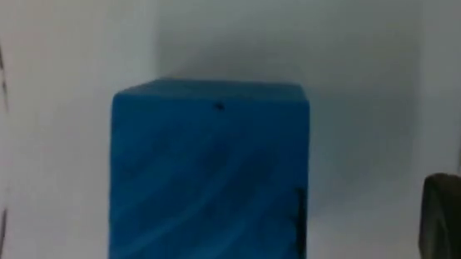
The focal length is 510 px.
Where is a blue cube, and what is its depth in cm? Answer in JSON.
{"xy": [210, 167], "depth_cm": 12.8}
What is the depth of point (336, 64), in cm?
17.8
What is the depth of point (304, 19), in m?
0.178
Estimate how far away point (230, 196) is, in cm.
12.8
